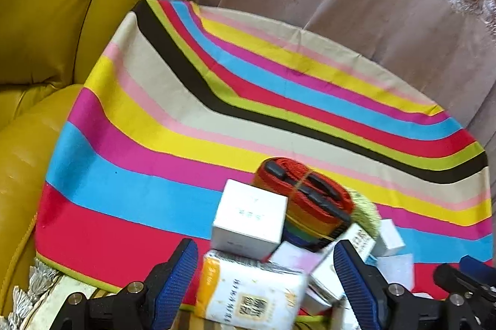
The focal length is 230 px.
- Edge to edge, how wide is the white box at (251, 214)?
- Roughly 1.6 inches.
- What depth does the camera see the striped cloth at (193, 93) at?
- Roughly 13.5 inches.
